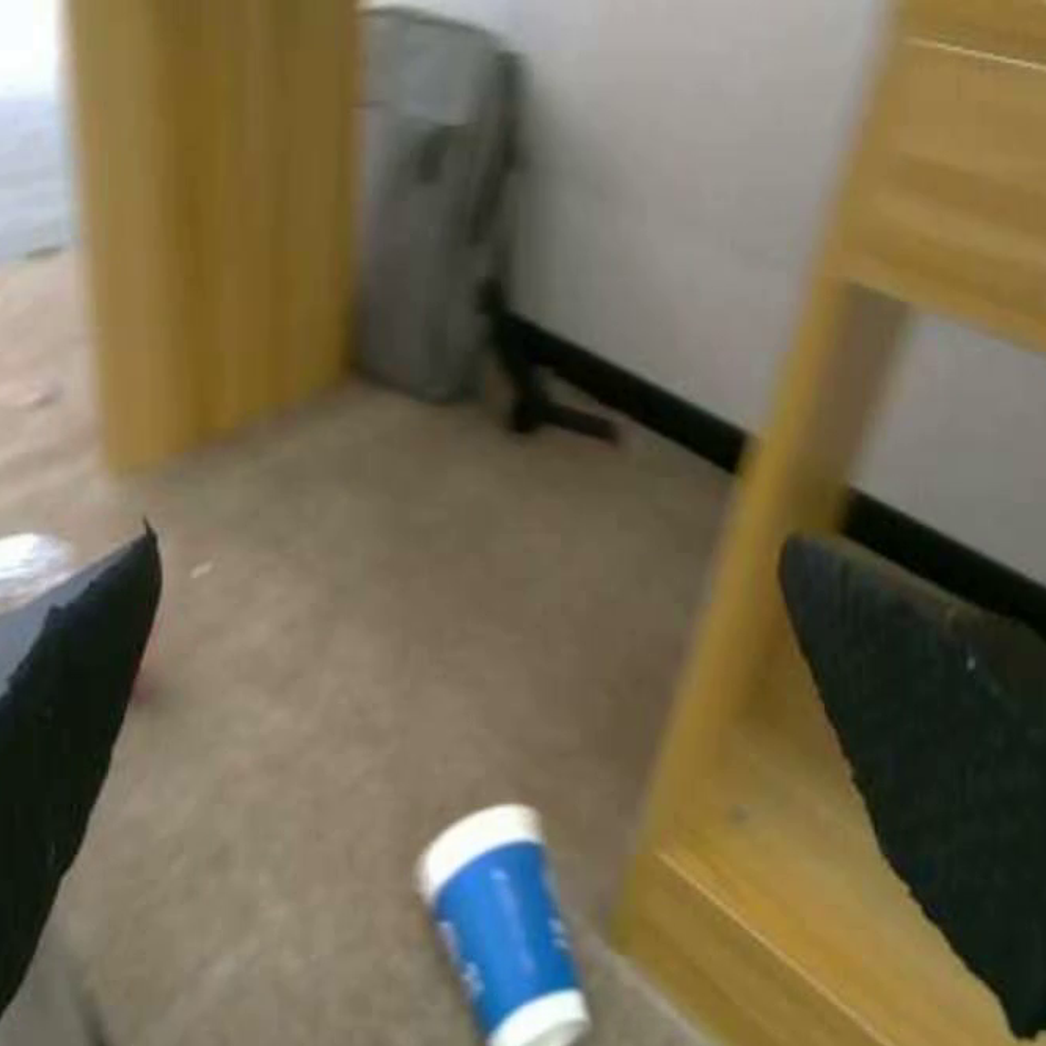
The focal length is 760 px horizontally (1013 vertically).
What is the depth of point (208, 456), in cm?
97.4
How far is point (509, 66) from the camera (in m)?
1.07
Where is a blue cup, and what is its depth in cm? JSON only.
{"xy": [504, 928], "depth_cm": 49.8}
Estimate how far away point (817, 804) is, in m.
0.55
